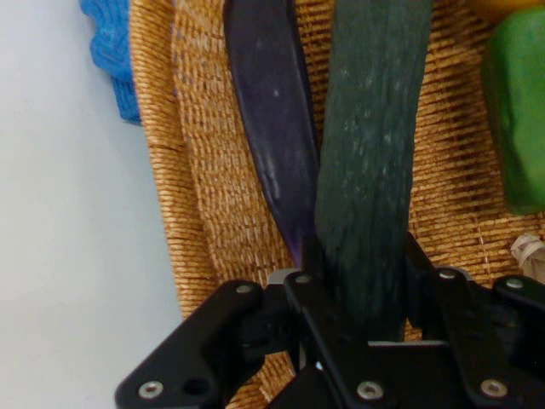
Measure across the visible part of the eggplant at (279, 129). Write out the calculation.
Actual span ≈ 3.4 cm
Opposite edges: (246, 136), (312, 124)
Apparent span = √((312 − 246)² + (136 − 124)²) = 67 px
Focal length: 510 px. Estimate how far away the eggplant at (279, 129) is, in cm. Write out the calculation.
Distance from the camera = focal length × actual span ÷ apparent span = 510 × 3.4 ÷ 67 = 25.9 cm
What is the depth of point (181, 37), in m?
0.27
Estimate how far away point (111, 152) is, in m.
0.45
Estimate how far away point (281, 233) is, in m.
0.26
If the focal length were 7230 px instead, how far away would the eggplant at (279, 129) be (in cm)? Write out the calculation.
Distance from the camera = focal length × actual span ÷ apparent span = 7230 × 3.4 ÷ 67 = 366.9 cm
